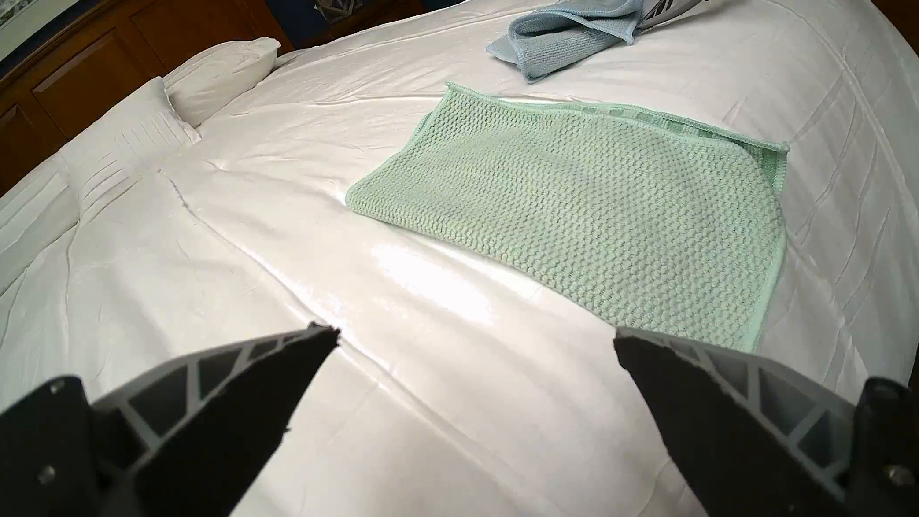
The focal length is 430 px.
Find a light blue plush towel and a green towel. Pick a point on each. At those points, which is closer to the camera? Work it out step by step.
Light blue plush towel: at (548, 39), depth ≈ 36.9 cm
Green towel: at (646, 215), depth ≈ 22.1 cm
Depths: 22.1 < 36.9
Closer: green towel
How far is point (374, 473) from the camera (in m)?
0.167
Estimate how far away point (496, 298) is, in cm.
21.5
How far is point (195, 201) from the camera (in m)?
0.535
